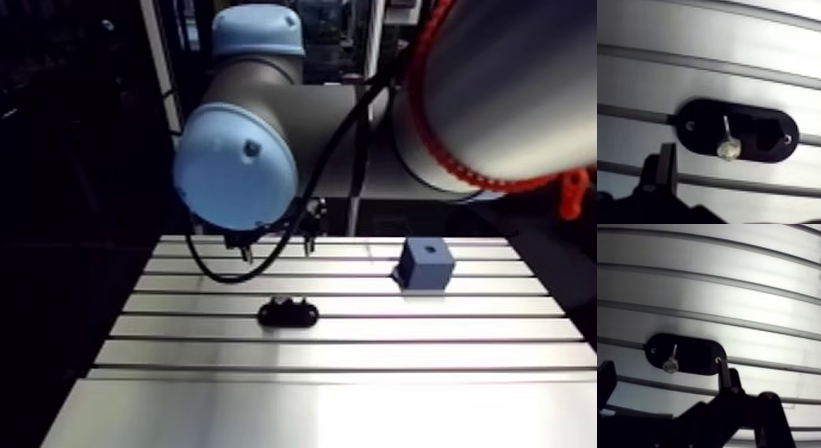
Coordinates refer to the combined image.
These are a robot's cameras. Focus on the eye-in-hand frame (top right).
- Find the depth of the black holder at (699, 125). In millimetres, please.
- 281 millimetres.
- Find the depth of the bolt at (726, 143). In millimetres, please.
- 247 millimetres.
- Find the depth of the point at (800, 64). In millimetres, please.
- 292 millimetres.
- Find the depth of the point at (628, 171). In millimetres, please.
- 302 millimetres.
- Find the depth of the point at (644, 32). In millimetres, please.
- 276 millimetres.
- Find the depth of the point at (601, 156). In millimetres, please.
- 293 millimetres.
